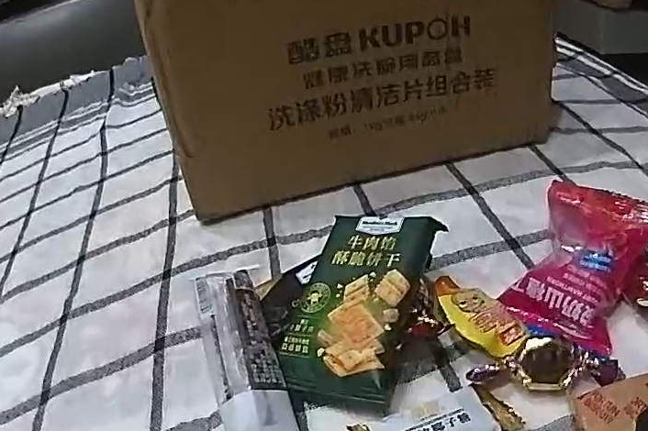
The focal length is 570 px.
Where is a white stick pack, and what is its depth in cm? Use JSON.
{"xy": [246, 370], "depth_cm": 20.9}
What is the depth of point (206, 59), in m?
0.255
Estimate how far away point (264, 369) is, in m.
0.213
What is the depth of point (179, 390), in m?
0.229
